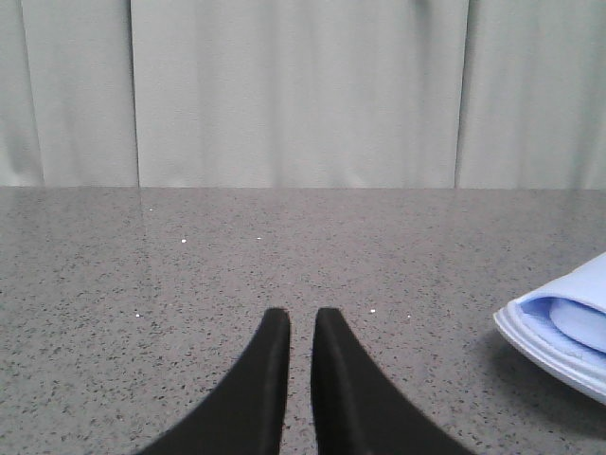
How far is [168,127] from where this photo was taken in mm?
598

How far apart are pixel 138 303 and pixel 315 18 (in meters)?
0.417

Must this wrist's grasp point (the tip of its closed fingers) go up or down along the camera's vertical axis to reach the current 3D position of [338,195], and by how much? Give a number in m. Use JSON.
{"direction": "up", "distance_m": 0.050}

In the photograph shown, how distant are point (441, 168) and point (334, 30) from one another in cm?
23.9

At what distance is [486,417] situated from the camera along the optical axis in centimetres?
24.2

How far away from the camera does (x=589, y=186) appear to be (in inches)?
27.05

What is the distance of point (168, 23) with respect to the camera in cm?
55.6

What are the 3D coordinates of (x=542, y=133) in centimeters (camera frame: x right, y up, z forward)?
(34.5, 10.9, 68.2)

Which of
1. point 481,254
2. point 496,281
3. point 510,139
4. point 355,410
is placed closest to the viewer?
point 355,410

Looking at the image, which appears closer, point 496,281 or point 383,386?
point 383,386

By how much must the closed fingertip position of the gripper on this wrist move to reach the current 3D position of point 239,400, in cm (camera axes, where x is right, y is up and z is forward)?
(-1.0, 0.3, -4.3)

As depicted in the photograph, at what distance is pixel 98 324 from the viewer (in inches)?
12.44

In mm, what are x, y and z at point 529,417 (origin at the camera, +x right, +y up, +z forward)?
(116, -107, 242)

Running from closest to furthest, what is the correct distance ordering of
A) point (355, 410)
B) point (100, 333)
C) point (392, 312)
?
1. point (355, 410)
2. point (100, 333)
3. point (392, 312)

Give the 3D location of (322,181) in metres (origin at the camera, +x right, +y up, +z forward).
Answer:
(0.026, 0.038, 0.656)

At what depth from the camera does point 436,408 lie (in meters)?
0.248

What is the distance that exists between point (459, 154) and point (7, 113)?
589 millimetres

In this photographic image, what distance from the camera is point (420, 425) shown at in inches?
2.70

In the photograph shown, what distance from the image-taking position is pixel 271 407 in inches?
2.85

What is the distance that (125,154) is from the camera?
610mm

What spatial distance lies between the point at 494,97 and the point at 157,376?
0.552 metres

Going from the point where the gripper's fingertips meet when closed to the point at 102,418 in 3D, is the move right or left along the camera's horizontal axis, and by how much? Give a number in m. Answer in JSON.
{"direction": "left", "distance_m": 0.100}

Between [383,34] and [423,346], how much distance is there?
42.6 centimetres

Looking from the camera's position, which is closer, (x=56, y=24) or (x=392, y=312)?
(x=392, y=312)

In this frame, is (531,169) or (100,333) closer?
(100,333)

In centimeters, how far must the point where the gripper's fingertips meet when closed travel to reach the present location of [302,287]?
25.8

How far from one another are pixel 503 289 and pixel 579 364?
0.518 ft
